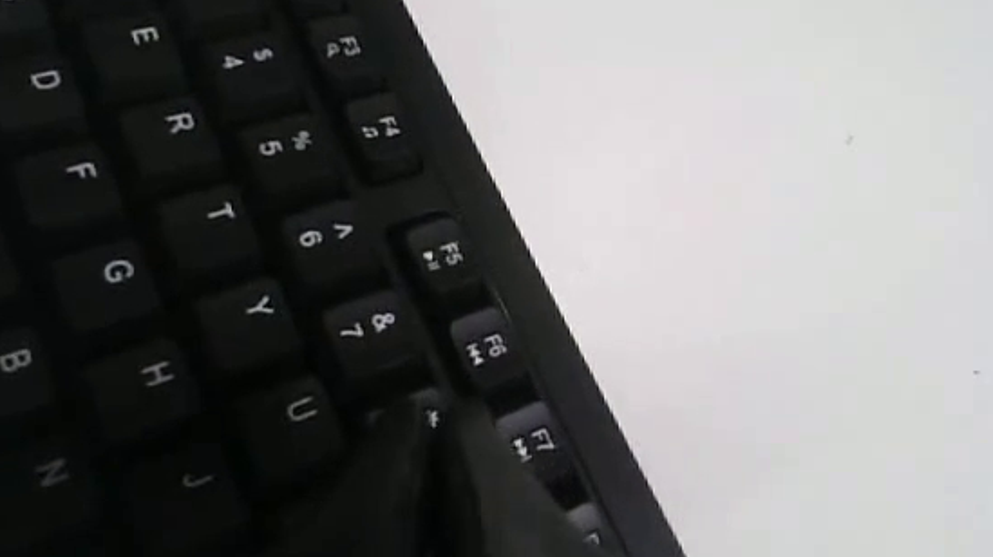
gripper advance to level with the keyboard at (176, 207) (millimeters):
49
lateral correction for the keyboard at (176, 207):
left
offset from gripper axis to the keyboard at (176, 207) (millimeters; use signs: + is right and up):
(-44, 28)
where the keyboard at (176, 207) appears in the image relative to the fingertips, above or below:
above
